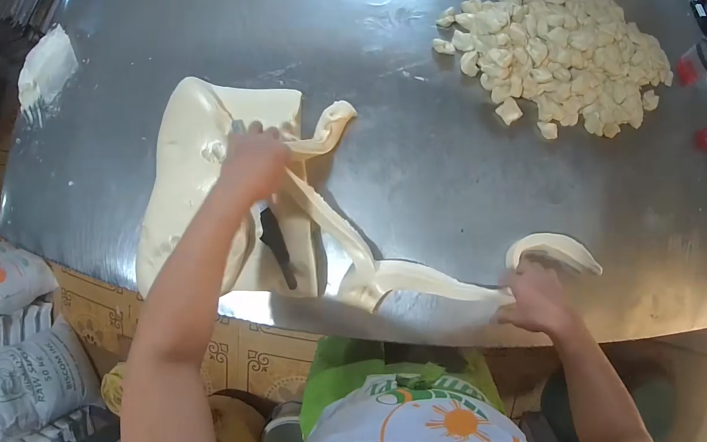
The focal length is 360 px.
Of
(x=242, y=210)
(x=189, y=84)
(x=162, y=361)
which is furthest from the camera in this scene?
(x=189, y=84)

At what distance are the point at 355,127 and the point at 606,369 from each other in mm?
566

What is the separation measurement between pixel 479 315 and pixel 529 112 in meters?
0.401

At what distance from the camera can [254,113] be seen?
23.14 inches

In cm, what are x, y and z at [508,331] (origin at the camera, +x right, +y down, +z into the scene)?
(27.5, 20.5, 57.4)

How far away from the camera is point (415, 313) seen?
60.0cm

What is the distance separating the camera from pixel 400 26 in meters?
0.623

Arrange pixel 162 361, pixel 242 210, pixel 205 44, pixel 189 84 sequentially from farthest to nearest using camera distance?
pixel 205 44, pixel 189 84, pixel 242 210, pixel 162 361

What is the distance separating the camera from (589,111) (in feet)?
1.935

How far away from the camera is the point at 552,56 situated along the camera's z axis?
533mm

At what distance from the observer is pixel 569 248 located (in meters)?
0.576

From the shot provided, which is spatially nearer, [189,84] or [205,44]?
[189,84]

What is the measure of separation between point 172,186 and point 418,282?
447mm

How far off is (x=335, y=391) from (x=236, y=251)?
0.954ft

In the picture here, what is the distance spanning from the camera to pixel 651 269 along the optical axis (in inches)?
22.81

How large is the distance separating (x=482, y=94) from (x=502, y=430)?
0.568m

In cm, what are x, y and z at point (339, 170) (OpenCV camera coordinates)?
(-2.4, -8.7, 61.2)

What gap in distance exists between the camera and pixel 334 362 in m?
0.678

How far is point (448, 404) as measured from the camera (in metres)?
0.340

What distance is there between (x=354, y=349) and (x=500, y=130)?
525 mm

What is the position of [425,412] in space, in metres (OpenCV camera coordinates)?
(0.071, 0.204, 0.330)

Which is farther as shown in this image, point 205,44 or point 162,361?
point 205,44

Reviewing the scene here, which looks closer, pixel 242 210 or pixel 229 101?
pixel 242 210
